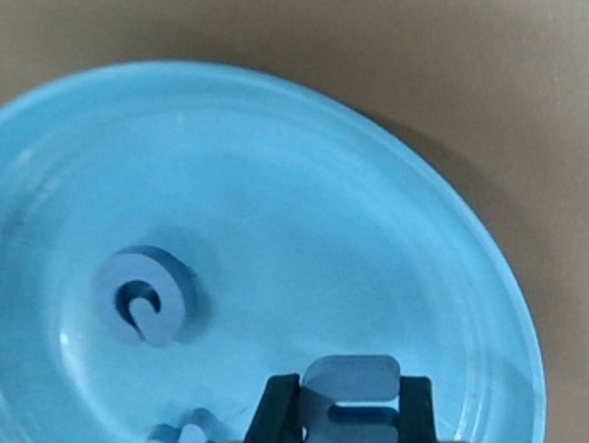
What's the depth of the surface at 171,254 in this frame in inches?
=> 8.4 inches
6 inches — is the surface at 467,142 closer than that to the camera?
=> no
How far away from the viewer does the surface at 290,356 sit in inches?
=> 8.4 inches
Measure the straight-line distance from the surface at 259,181 to the surface at 91,345. Give it in inches.
=> 3.3 inches
Distance of the surface at 91,345 from the lens in inches?
=> 9.1 inches
How far does the camera sit from the surface at 423,230 in inches?
=> 7.3 inches
